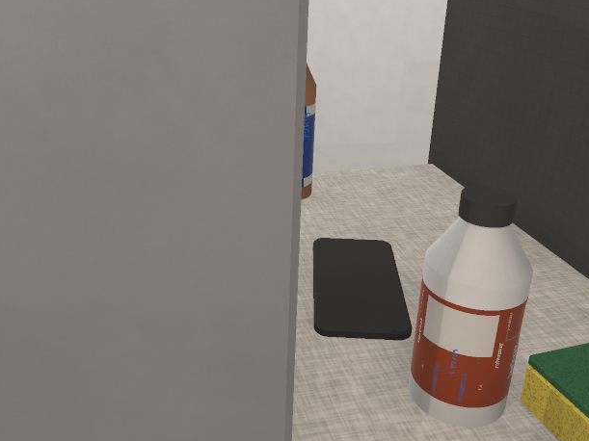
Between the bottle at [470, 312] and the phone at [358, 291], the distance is one hundred sixty-two millimetres.
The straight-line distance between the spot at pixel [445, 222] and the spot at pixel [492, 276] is three hundred ten millimetres.
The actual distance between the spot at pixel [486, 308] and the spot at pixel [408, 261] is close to two hundred twenty-four millimetres.
